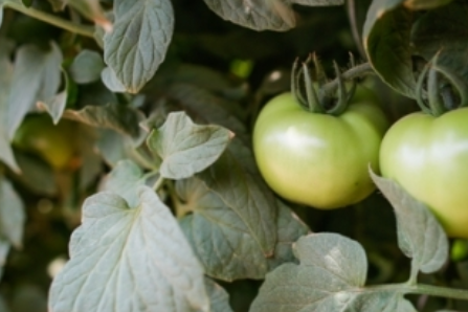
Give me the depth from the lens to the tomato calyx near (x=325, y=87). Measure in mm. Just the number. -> 427
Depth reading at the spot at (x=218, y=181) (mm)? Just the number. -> 433
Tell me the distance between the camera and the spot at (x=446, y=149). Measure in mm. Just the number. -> 366
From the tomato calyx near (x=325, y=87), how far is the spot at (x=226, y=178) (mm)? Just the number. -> 63
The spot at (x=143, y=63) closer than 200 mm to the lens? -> nope
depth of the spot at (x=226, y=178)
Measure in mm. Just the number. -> 435
